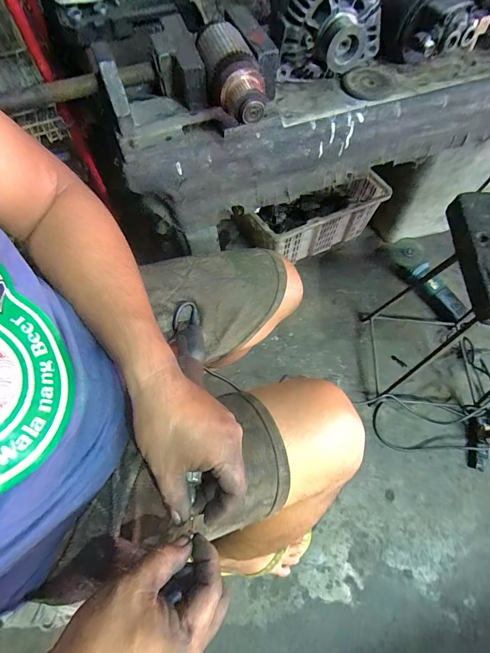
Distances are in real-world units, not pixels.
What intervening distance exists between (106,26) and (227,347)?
2.051ft

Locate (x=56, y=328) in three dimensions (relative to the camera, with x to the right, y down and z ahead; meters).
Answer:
(-0.173, 0.001, 0.314)

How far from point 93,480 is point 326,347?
0.775 m

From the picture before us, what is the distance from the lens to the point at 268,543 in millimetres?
479

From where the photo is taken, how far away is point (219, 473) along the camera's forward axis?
0.299 m

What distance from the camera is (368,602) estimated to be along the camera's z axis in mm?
720

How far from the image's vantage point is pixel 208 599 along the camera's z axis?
264 millimetres

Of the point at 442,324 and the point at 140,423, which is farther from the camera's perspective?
the point at 442,324

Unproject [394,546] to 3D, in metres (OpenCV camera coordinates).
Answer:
(0.333, 0.491, 0.766)

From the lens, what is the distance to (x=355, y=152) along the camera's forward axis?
0.626m

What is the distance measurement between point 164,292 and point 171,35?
1.199ft

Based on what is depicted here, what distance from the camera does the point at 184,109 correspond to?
0.517 meters

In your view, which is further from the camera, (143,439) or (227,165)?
(227,165)

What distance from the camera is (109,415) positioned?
348 millimetres

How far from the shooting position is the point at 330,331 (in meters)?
1.017

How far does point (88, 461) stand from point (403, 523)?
30.05 inches

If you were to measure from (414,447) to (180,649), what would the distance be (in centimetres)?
77.8

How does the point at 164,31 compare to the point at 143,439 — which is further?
the point at 164,31

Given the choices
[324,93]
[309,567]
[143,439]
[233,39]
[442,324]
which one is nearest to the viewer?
[143,439]

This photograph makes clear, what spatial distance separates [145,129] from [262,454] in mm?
486

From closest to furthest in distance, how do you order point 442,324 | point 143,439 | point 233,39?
1. point 143,439
2. point 233,39
3. point 442,324

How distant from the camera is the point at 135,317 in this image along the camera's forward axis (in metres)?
0.332

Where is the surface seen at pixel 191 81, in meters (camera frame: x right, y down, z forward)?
(-0.075, -0.341, 0.478)
